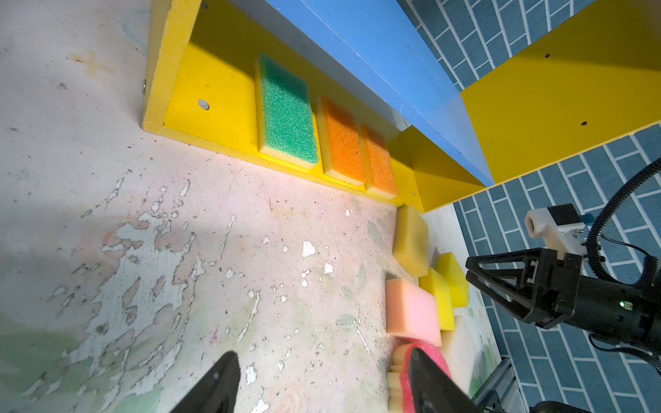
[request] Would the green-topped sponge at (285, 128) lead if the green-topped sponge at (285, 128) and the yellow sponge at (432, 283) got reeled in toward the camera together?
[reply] yes
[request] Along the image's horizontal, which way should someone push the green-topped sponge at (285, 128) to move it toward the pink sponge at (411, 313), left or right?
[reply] right
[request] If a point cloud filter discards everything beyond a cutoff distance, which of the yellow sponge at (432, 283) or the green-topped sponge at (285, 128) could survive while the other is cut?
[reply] the green-topped sponge
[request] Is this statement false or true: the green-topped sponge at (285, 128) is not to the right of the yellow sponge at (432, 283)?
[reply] true
